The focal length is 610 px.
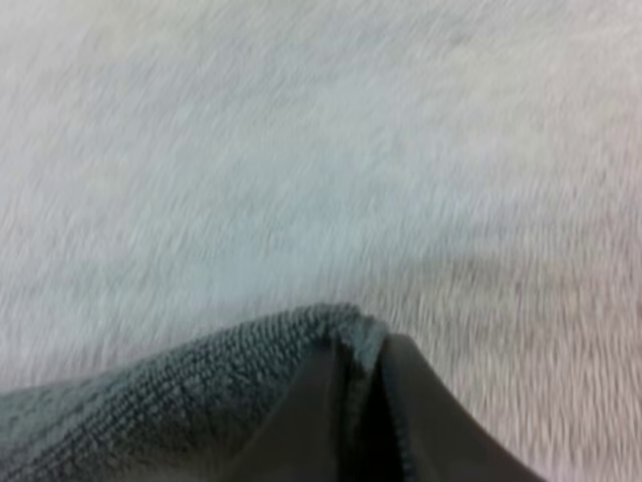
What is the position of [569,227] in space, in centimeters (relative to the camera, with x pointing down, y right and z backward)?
(-0.8, 8.4, -21.5)

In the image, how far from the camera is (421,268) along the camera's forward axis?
0.228 meters

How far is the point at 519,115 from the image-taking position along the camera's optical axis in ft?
0.762

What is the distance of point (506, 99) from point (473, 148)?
22 mm

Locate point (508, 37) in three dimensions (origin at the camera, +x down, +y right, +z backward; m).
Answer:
(-0.084, 0.071, -0.242)

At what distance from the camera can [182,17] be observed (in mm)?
300

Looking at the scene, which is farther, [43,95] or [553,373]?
[43,95]

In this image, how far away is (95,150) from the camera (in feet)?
0.971

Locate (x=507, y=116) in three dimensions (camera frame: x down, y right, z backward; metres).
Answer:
(-0.051, 0.068, -0.234)

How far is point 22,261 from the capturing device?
0.293m

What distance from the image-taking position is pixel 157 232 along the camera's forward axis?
272 millimetres

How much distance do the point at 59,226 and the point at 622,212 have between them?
0.241 m

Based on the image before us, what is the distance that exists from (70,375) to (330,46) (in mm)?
181

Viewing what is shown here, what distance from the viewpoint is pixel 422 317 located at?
22.3 centimetres

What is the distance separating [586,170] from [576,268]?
3.6 cm

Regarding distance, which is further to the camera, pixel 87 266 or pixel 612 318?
pixel 87 266

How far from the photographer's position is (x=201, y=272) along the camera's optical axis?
0.259 metres

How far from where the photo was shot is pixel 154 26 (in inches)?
11.99

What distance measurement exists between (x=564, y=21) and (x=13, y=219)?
263mm

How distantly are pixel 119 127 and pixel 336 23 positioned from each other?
0.374ft

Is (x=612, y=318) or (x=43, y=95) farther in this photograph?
(x=43, y=95)
